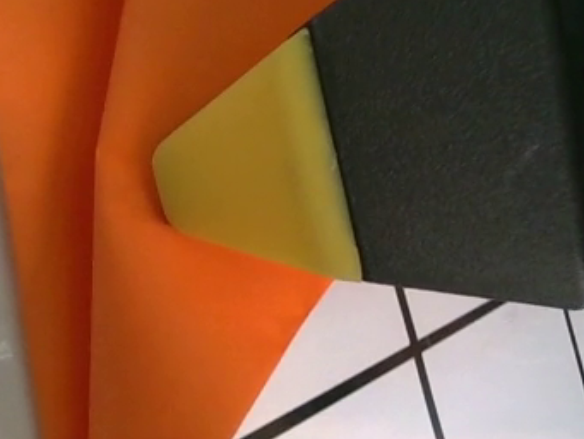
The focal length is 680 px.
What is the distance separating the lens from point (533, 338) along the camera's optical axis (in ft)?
0.804

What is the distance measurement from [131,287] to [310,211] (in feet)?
0.150

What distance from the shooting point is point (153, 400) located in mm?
123

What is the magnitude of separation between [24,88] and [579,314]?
0.231m

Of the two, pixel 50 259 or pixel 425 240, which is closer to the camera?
pixel 425 240

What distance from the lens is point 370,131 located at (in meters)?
0.091

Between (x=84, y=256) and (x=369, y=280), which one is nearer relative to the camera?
(x=369, y=280)

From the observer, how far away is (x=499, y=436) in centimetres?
21.7

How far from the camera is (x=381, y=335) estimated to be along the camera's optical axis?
0.187 metres

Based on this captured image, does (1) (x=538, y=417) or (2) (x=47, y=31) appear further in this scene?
(1) (x=538, y=417)

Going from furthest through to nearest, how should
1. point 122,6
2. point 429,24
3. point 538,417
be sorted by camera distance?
point 538,417, point 122,6, point 429,24

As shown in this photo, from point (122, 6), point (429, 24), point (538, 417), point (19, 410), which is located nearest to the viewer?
point (429, 24)

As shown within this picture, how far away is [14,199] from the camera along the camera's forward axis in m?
0.124

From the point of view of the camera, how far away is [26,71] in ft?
0.430

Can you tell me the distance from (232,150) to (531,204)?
0.144 ft

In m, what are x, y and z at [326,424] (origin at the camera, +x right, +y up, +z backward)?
(0.009, -0.051, -0.166)

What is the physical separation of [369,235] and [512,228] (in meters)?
0.020

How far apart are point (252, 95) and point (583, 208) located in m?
0.048

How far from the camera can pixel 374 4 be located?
0.088 metres

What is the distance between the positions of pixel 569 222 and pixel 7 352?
94 millimetres

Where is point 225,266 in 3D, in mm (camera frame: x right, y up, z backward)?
(-13, -9, -134)

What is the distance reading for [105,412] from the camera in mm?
122

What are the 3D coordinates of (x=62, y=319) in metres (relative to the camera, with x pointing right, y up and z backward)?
(-0.042, -0.019, -0.125)
